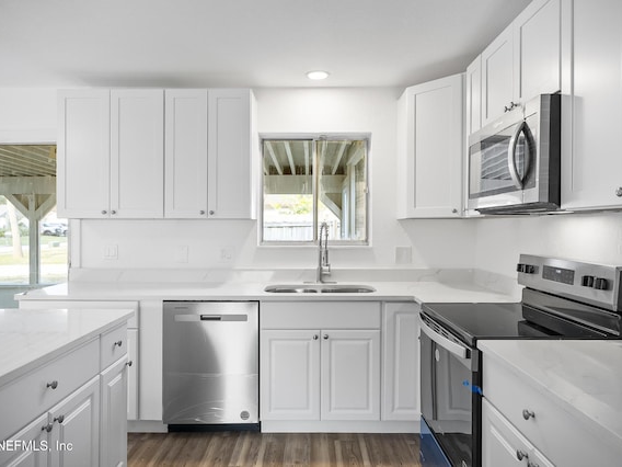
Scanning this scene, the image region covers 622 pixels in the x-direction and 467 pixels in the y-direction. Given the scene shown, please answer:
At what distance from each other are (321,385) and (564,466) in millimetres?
1712

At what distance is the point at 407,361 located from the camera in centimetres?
263

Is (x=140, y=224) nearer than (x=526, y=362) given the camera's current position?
No

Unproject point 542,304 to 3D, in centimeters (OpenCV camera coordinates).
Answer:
(109, 33, 203)

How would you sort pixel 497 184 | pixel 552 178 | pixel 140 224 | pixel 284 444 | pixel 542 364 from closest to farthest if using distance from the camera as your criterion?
1. pixel 542 364
2. pixel 552 178
3. pixel 497 184
4. pixel 284 444
5. pixel 140 224

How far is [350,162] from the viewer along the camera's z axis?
3384 mm

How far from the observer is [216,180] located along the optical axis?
2913mm

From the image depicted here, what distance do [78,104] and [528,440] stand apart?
316 cm

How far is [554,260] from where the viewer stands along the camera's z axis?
1.97 meters

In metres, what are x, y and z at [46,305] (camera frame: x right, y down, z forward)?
(-1.64, 0.45, 2.61)

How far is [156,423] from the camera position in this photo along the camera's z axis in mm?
2714

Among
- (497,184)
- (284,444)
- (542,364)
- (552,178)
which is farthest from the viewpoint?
(284,444)

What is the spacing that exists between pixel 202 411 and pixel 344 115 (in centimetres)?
230

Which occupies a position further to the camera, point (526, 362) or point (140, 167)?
point (140, 167)

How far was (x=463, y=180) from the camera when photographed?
271cm

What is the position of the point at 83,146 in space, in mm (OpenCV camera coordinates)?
(-1574, -603, 2915)

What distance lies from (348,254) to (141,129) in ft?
5.70

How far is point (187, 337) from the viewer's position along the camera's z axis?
259 cm

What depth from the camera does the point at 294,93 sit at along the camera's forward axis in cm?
325

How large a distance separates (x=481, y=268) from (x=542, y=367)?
6.48ft

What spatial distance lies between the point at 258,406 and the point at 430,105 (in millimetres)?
2214

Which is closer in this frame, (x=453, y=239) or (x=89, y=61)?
(x=89, y=61)

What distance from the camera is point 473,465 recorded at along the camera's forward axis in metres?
1.53
